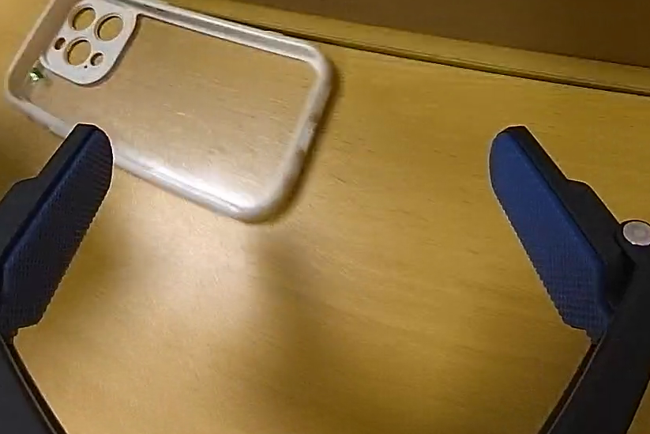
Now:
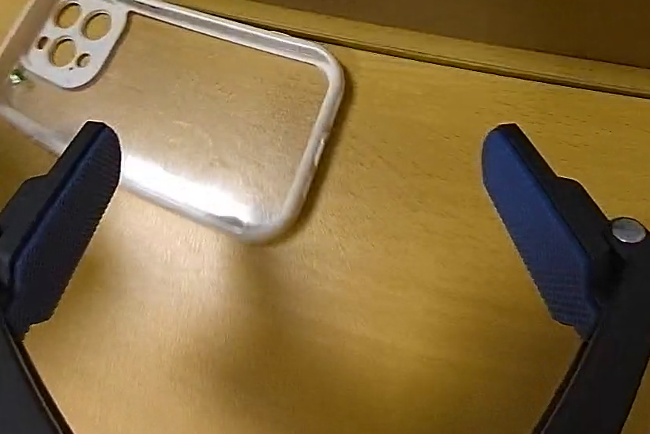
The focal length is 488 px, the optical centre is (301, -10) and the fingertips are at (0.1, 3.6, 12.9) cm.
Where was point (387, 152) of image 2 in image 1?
[375, 142]
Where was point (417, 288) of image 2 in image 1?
[401, 267]
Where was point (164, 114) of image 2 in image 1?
[169, 107]
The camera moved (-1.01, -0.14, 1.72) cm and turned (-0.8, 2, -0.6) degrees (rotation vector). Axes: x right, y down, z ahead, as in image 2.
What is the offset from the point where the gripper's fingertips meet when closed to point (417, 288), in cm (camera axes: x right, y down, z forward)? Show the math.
Same point in image 1: (401, 267)
Lens distortion: too large to triangulate
Estimated depth: about 12.7 cm
Right of the camera: about 3.6 cm
Down from the camera: about 9.2 cm
From the fingertips = (right, down, depth) - fingertips = (3.6, 9.2, 12.7) - (0.1, 3.6, 12.9) = (3.5, 5.6, -0.2) cm
Would closing now pinch that exact spot? no
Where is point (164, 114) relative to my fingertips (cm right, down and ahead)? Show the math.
Same point in image 1: (169, 107)
Lens distortion: small
Without the rotation = (169, 107) rotated by (0.8, -2, 0.6) degrees = (150, 99)
Parallax in y = 99 - 114 = -15 px
Pixels from centre = 99 - (-10) = 109 px
Depth = (focal length * move down - pixels from centre * move ahead) / parallax = (488 * (-0.14) - 109 * 1.72) / (-15) = (-68.32 - 187.48) / (-15) = -255.8 / (-15) = 17.1 cm
Right of the camera: about -5.0 cm
Down from the camera: about 4.5 cm
From the fingertips = (right, down, depth) - fingertips = (-5.0, 4.5, 17.1) - (0.1, 3.6, 12.9) = (-5.1, 0.9, 4.2) cm
Would closing now pinch that exact spot? no
